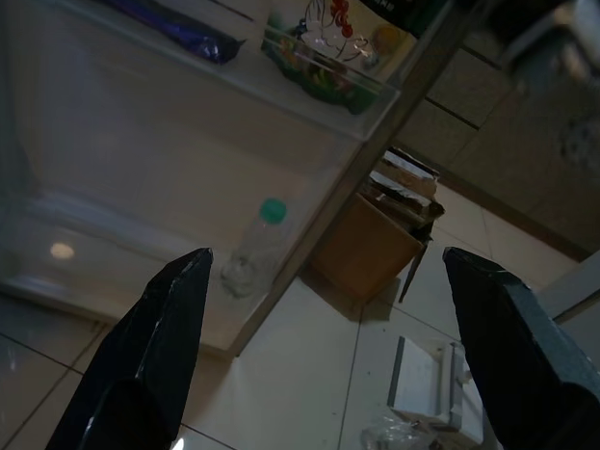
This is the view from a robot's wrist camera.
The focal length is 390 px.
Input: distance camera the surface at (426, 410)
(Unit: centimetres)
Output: 98.2 cm
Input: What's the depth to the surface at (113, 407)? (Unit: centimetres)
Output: 6.4 cm
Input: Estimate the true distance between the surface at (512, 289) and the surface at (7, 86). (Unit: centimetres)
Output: 48.3 cm
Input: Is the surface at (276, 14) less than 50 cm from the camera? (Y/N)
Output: Y
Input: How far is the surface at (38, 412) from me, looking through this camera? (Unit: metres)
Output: 0.625 m
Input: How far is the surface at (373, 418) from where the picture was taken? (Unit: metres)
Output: 0.907 m
